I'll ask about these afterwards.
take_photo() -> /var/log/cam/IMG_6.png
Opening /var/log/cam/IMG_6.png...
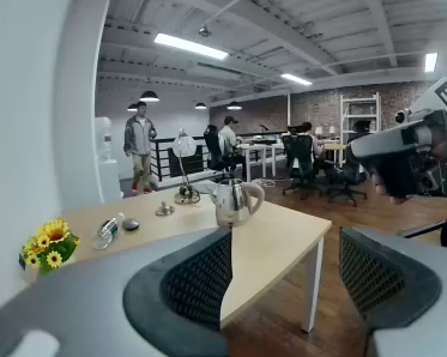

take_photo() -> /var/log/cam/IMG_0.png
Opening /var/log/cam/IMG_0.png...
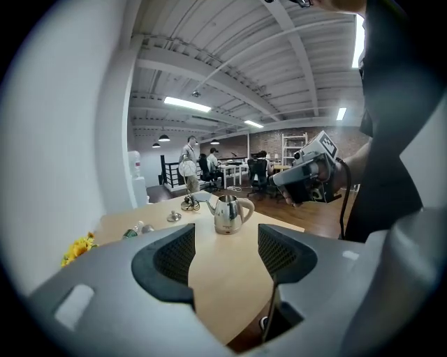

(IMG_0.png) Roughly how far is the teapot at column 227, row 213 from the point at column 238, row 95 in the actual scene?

about 2.79 m

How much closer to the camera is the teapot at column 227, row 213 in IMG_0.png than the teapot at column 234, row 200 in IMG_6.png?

0.27 m

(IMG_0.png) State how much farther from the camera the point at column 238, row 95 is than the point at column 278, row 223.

about 1.68 m

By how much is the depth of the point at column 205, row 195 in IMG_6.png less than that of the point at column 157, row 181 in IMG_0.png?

4.03 m

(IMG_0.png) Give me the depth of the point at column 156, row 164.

about 5.08 m

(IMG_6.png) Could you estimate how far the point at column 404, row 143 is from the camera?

about 0.13 m

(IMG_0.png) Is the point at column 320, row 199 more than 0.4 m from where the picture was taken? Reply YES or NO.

NO

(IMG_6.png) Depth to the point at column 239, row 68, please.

about 4.06 m

